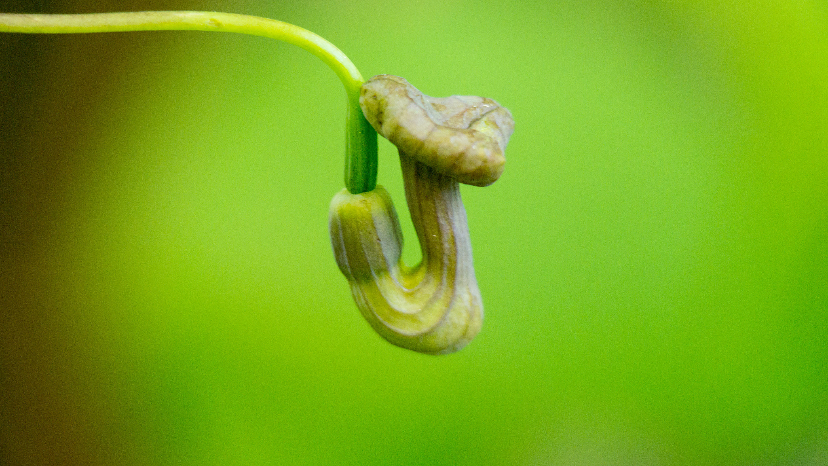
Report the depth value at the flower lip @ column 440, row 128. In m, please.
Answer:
0.073 m
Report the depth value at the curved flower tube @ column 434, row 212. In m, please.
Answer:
0.084 m
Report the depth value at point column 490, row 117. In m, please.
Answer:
0.081 m
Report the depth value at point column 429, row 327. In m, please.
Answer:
0.085 m
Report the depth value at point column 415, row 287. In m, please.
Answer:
0.088 m
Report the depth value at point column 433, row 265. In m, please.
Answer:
0.087 m
